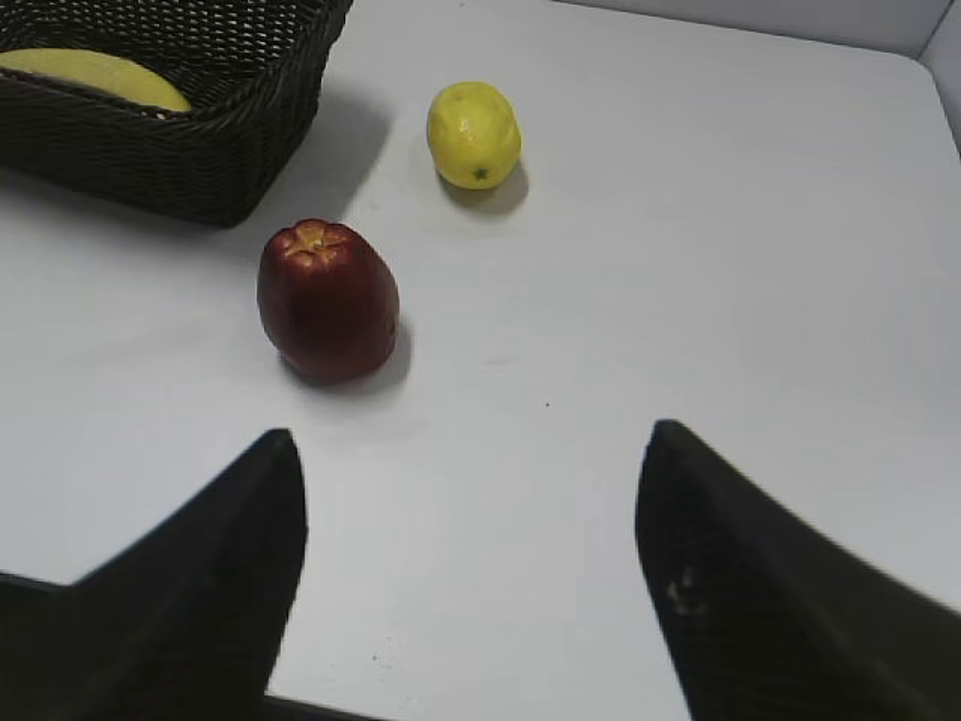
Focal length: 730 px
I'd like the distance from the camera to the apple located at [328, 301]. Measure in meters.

0.367 m.

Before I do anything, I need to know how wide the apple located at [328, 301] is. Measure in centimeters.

7.2 cm.

